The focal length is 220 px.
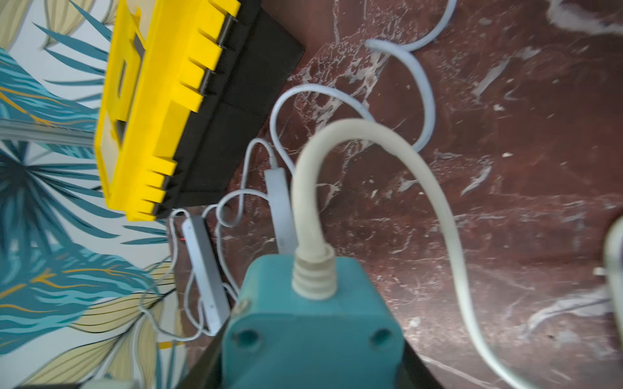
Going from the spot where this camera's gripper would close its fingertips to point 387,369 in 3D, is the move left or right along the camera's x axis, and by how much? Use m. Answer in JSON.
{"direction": "right", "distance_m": 0.026}

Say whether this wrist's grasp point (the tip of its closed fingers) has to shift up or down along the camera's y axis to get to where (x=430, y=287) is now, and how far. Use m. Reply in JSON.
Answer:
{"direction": "down", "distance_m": 0.045}

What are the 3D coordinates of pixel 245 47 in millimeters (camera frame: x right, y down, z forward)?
(-73, -162, 263)

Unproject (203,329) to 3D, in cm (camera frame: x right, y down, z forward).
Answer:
(-23.6, 29.8, 50.3)

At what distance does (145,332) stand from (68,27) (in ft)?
2.192

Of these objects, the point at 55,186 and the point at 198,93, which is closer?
the point at 198,93

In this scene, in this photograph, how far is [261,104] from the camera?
34.7 cm

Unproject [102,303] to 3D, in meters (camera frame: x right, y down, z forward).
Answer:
(-0.517, 0.267, 0.553)

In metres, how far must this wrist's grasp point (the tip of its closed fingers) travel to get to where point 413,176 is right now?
0.198

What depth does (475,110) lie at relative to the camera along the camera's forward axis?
0.678ft

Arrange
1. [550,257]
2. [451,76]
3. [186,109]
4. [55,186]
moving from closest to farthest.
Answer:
[550,257], [451,76], [186,109], [55,186]

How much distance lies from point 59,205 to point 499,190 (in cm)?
88.2

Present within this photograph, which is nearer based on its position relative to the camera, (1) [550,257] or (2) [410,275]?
(1) [550,257]

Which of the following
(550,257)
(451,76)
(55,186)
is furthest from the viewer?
(55,186)

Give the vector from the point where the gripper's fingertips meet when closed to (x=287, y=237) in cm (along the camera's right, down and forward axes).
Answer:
(-2.6, 0.7, 19.9)

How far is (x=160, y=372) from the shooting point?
592 millimetres

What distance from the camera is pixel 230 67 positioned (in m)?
0.258

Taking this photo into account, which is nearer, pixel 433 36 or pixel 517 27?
pixel 517 27

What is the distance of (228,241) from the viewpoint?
1.476 feet

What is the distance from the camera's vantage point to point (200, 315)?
509 millimetres

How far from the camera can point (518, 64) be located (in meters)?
0.188

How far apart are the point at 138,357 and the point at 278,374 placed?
0.748m

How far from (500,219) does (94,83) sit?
2.548ft

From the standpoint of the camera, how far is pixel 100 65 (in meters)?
0.472

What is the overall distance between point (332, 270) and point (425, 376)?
0.040 m

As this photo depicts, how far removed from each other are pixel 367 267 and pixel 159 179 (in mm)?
305

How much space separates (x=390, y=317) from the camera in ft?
0.222
